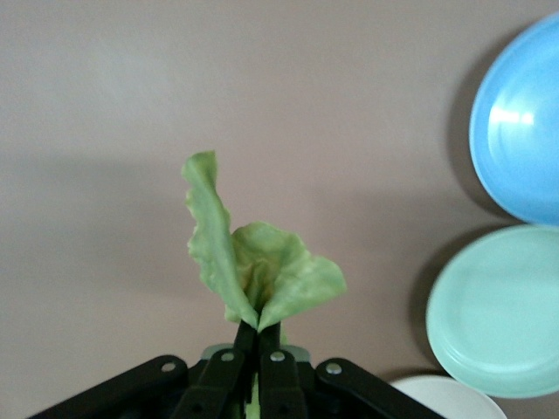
light green plate visible? yep
Can you tell how far the surface at [161, 299] is from the camera? Reply in plain English. Its depth is about 39.7 cm.
Depth to the surface at [371, 229], please. Reply in plain English. The surface at [371, 229] sits about 36.6 cm away.
